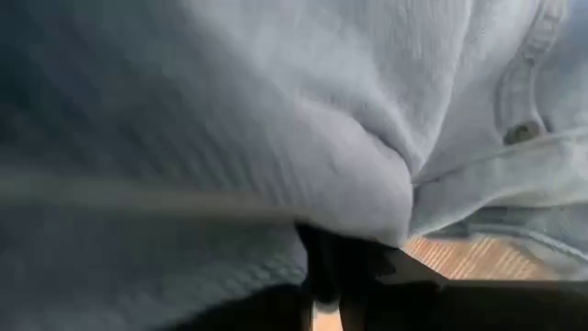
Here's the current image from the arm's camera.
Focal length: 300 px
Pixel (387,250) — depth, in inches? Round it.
Approximately 3 inches

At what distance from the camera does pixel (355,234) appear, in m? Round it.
Approximately 0.08 metres

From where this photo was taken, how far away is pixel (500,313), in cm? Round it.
Approximately 4 centimetres

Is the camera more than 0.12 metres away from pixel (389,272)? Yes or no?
No

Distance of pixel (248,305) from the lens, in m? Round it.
Approximately 0.03 metres

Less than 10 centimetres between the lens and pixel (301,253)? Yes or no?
Yes

